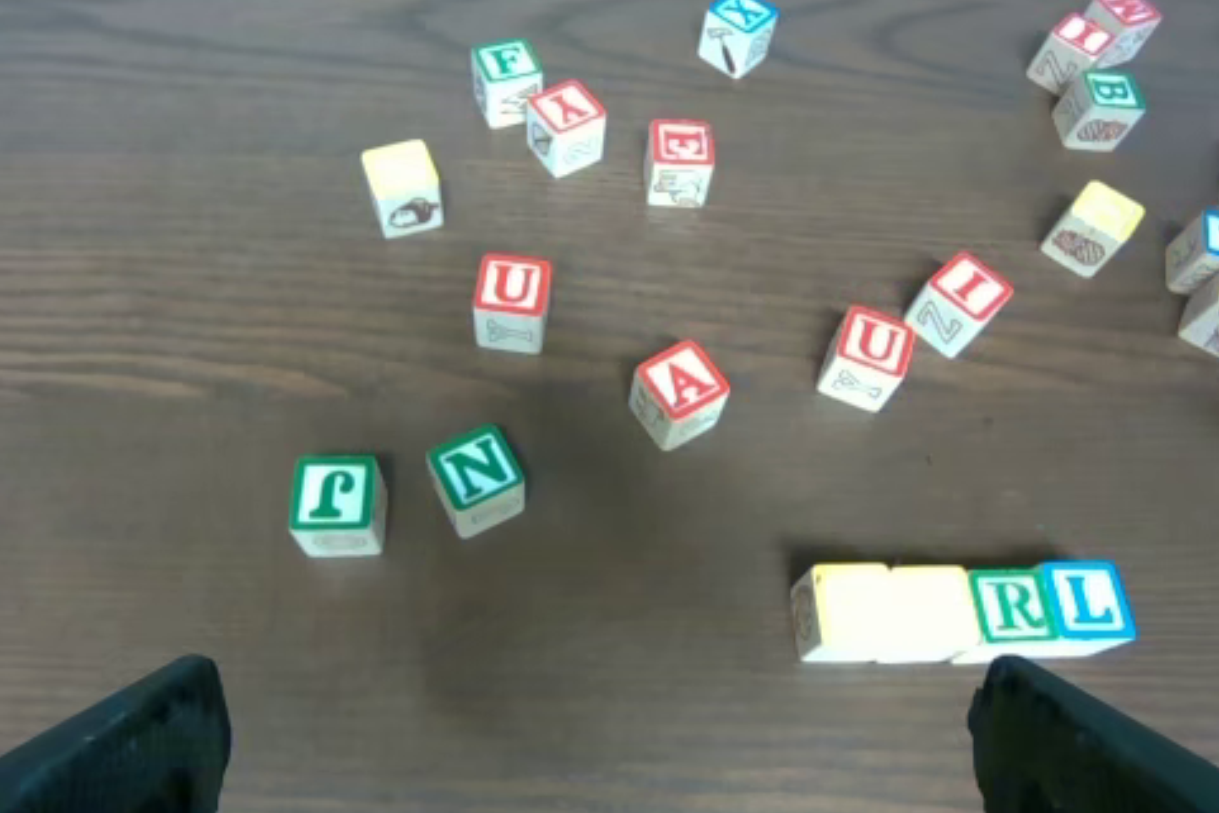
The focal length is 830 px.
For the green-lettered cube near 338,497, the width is 0.034 metres.
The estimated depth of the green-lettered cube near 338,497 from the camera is 0.304 metres.
